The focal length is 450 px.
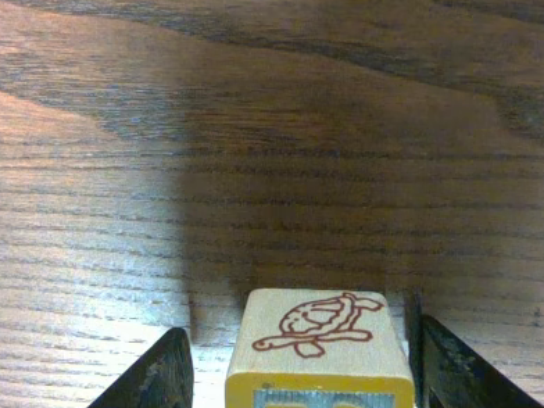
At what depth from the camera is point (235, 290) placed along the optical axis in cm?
10.0

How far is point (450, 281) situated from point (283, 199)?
1.57 inches

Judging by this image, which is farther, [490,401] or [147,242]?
[147,242]

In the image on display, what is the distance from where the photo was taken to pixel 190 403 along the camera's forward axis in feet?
0.321

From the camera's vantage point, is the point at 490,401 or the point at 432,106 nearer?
the point at 490,401

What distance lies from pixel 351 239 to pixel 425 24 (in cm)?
4.5

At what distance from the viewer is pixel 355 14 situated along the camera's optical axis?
8.4 cm

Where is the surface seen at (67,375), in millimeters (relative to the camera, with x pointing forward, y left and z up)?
(109, 49, -41)

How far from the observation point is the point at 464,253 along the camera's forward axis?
94mm

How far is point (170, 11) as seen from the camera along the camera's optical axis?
0.286ft

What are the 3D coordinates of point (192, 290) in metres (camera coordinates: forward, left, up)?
(0.101, 0.018, -0.019)

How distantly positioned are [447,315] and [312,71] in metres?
0.060

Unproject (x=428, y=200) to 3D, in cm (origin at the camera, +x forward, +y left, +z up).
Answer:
(9.2, -3.2, 0.1)

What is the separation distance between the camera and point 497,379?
2.59 inches

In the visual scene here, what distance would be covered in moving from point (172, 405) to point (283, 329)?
0.081 feet

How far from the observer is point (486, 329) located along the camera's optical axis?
0.097 metres

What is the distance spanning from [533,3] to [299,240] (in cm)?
6.4

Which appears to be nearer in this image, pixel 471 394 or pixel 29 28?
pixel 471 394

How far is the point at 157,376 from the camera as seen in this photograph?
75 millimetres

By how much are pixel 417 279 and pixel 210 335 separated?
0.048m

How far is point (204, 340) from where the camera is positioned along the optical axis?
0.104 meters
